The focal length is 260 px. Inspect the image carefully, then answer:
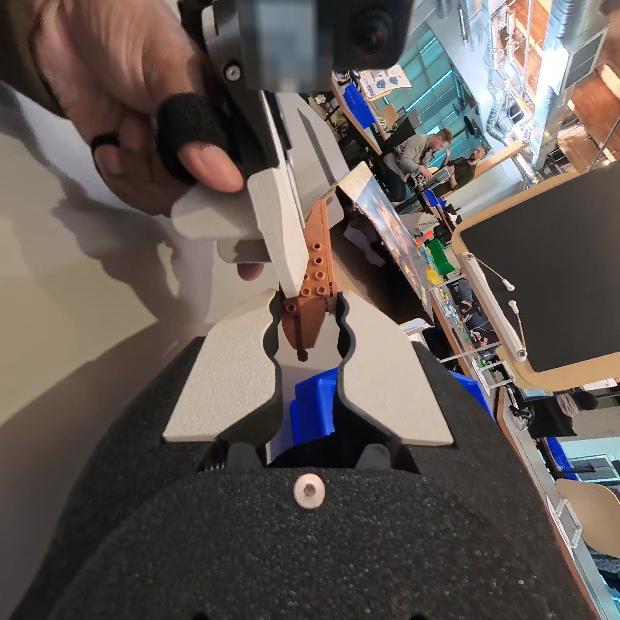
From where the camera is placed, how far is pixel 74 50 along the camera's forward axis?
118mm

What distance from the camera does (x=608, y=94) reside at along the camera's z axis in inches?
152.26

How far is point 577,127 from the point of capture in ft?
15.669

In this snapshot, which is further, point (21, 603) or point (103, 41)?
point (103, 41)

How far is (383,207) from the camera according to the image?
1.606 ft

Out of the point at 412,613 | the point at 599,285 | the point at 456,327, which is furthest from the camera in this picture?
the point at 456,327

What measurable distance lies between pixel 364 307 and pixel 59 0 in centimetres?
18.4

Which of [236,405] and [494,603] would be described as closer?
[494,603]

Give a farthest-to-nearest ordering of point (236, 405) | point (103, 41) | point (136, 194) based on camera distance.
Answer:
point (136, 194) → point (103, 41) → point (236, 405)

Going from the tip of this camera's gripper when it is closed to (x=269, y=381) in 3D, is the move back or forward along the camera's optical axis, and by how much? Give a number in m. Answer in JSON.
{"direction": "back", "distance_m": 0.067}

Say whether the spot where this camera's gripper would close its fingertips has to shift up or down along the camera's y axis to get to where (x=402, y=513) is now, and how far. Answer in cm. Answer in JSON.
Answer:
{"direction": "down", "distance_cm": 4.5}

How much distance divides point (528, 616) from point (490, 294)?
1.743ft

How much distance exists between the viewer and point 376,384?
77mm

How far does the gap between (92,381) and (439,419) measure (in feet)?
0.531

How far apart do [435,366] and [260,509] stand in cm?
6.4

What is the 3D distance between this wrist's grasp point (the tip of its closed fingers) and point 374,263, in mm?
411

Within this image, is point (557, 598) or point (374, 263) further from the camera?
point (374, 263)

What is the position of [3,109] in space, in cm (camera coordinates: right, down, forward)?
(-18.4, -12.1, 15.6)

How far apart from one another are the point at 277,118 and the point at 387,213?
15.71 inches

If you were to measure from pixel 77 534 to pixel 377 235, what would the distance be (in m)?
0.571

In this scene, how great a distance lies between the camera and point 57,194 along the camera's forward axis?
159 mm

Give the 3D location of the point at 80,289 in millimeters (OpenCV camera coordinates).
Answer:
(-130, -12, 148)

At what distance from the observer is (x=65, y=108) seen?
13.2 centimetres

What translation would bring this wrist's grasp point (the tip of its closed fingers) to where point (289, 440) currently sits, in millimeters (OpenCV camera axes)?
(-16, 115, 68)

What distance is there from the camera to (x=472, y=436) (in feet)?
0.210

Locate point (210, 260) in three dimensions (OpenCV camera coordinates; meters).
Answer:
(-0.087, -0.043, 0.228)

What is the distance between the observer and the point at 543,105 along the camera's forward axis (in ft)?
12.507
